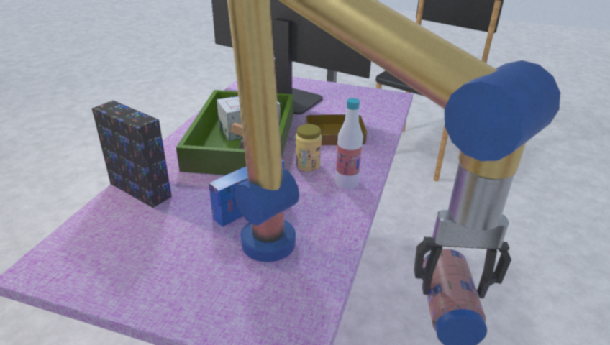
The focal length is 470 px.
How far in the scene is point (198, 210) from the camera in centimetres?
111.0

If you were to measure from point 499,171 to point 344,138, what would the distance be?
616 millimetres

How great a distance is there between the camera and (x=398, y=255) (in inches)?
75.89

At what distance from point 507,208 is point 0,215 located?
91.11 inches

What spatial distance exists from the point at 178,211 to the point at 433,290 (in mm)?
654

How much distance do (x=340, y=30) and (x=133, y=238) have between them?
2.214 feet

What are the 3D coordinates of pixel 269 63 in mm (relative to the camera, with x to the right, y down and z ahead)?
(-60, -184, 793)

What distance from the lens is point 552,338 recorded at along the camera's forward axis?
62.86 inches

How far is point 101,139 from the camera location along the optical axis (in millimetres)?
1120

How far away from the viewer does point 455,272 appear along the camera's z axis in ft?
2.203

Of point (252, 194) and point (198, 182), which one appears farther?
point (198, 182)

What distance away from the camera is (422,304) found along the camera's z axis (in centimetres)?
171.3

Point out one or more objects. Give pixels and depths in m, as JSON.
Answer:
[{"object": "box", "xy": [133, 152], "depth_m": 1.053}, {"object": "bottle", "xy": [349, 148], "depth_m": 1.134}, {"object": "jar", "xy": [455, 301], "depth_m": 0.627}]

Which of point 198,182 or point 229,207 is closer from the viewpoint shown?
point 229,207

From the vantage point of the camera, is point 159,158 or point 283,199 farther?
point 159,158

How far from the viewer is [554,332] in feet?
5.313

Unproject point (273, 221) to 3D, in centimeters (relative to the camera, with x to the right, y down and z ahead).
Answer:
(-6.3, 9.7, 94.1)

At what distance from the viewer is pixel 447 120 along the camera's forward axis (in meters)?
0.526
